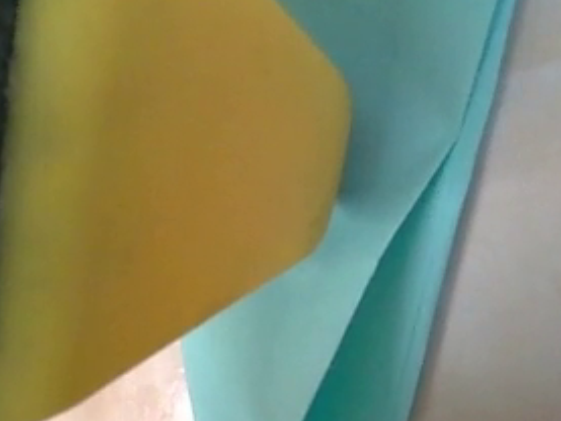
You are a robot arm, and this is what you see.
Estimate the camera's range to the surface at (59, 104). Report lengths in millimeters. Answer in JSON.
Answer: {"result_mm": 43}
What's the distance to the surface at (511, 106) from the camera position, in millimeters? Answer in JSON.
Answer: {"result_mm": 76}
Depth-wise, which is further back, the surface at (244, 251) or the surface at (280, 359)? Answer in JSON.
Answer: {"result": "surface at (280, 359)"}
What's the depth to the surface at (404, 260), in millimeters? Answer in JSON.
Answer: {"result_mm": 80}
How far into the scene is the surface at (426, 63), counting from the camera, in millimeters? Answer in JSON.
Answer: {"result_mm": 77}
